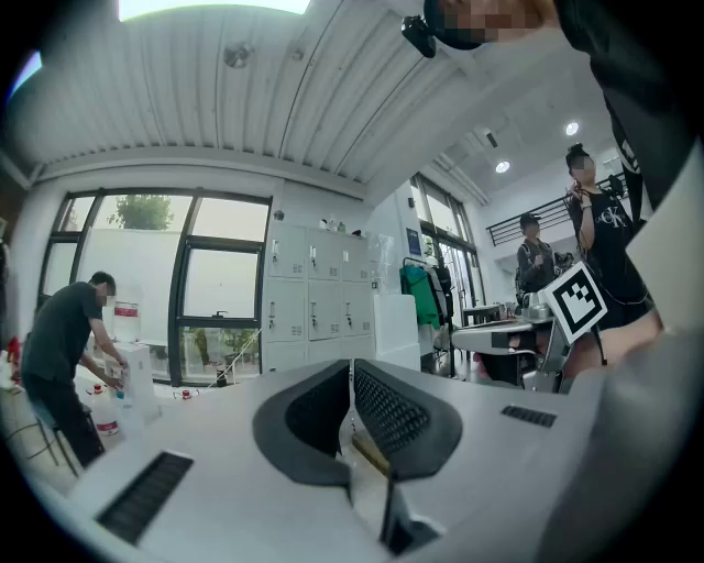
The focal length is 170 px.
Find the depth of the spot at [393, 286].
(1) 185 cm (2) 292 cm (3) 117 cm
1
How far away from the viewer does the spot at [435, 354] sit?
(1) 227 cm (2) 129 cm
1
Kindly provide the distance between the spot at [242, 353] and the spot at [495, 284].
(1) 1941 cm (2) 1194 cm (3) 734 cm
3
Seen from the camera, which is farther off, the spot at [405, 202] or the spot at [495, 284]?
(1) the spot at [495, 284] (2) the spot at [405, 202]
1
